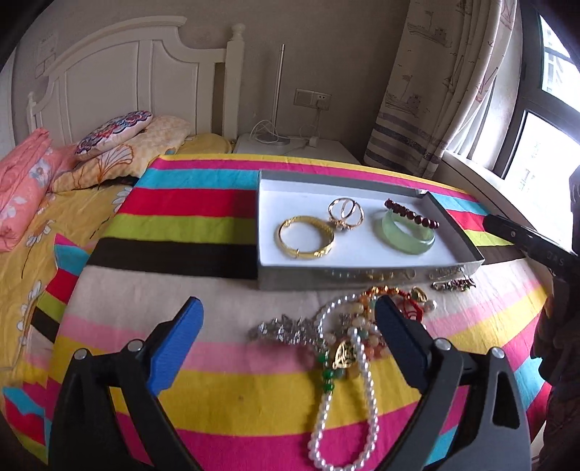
1. Is the distance from the camera to the surface at (336, 401) smaller than the distance from the camera to the surface at (298, 54)? Yes or no?
Yes
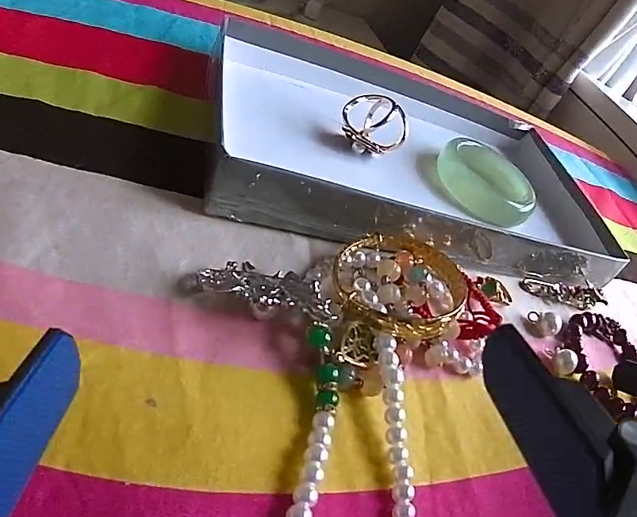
2. Is the distance from the camera to the surface at (610, 394) smaller than the distance from the camera to the surface at (208, 19)? Yes or no?
Yes
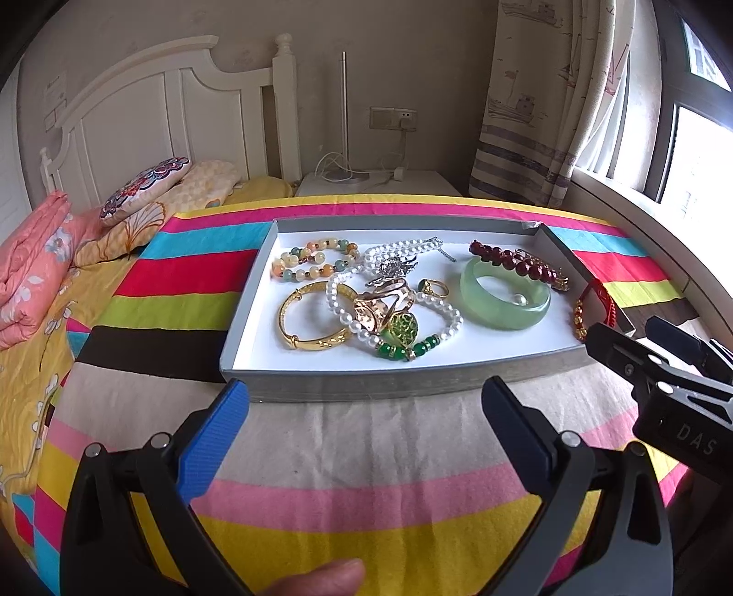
3. Is the distance from the camera to the surface at (137, 242) smaller than the distance from the camera to the surface at (486, 282)? Yes or no?
No
